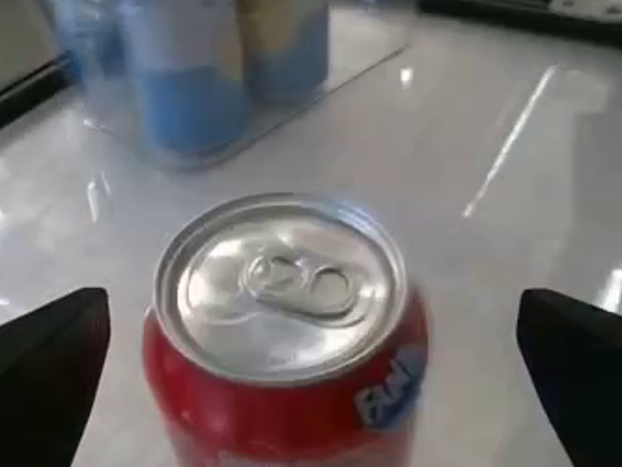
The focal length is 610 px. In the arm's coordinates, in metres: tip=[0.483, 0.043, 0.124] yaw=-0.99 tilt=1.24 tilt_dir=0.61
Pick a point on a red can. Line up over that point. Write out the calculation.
Red can: at (286, 335)
Going straight down, the gripper lands at: (323, 318)
Error right in the image ≈ -0.006 m
Error up in the image ≈ -0.004 m
Image right, in the arm's axes = (cos(yaw), sin(yaw)) = (cos(-0.99), sin(-0.99)) = (0.549, -0.836)
Image up, in the arm's axes = (-sin(yaw), cos(yaw)) = (0.836, 0.549)
Move = error right · image right + error up · image up = -0.006 · (0.549, -0.836) + (-0.004) · (0.836, 0.549) = (-0.007, 0.003) m
New position = tip + move = (0.483, 0.043) + (-0.007, 0.003) = (0.476, 0.046) m
Length of the move = √((-0.007)² + 0.003²) = 0.008 m
Lined up before moving (within 0.02 m)? 0.008 < 0.02, so yes
